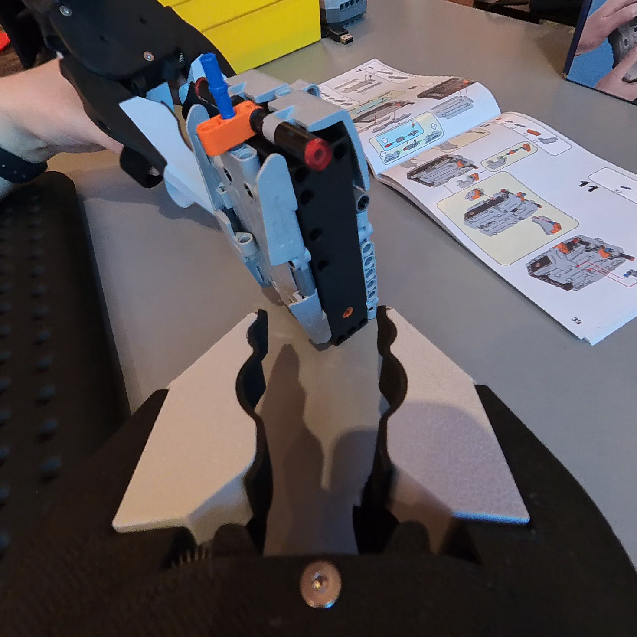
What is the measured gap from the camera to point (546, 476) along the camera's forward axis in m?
0.066

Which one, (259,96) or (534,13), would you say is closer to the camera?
(259,96)

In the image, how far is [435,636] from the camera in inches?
1.65

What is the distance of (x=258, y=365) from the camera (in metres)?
0.105

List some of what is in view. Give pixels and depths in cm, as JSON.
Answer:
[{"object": "orange connector", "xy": [228, 132], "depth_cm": 12.0}, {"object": "tall grey-and-black brick assembly", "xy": [302, 217], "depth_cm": 12.6}]

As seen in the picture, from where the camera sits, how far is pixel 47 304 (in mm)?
224

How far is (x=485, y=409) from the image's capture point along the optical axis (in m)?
0.083

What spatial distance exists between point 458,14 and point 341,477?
0.550 meters

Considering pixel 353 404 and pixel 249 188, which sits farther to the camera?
pixel 353 404

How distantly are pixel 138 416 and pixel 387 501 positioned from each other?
61mm

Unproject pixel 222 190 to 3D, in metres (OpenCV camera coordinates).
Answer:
(-0.041, -0.054, 0.157)

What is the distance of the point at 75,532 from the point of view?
0.059 meters

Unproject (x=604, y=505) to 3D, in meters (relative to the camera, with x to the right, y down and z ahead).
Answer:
(0.111, 0.073, 0.128)

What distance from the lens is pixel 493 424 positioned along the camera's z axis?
7.9 cm

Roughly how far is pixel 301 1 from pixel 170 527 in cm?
54.2

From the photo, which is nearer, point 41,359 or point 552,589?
point 552,589

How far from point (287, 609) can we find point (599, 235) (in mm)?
249

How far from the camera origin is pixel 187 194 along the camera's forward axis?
9.44 inches
